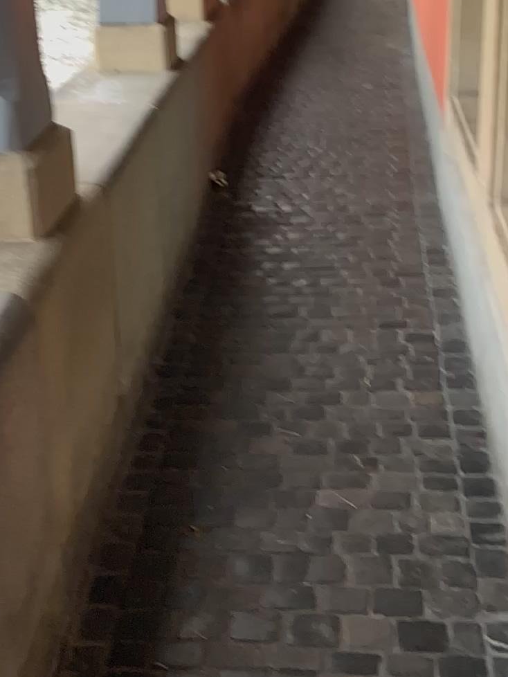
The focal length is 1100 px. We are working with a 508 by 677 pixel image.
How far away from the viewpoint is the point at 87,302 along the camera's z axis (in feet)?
8.44

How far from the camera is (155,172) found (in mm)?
3670

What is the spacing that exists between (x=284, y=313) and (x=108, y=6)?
132 centimetres

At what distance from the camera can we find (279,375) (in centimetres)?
333

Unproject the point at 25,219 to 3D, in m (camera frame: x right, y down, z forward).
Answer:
(-0.48, -0.25, 2.28)

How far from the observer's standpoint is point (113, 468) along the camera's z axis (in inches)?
112

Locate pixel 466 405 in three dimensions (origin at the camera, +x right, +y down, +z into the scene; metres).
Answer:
(0.59, 0.19, 3.10)

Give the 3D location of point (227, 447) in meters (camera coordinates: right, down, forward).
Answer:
(-0.07, 0.29, 2.93)

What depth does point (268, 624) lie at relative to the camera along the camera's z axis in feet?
7.48

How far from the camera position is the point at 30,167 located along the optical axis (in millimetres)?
2303

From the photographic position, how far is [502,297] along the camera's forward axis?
272 cm

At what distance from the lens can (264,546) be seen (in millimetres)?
2525

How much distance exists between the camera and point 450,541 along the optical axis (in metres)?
2.52
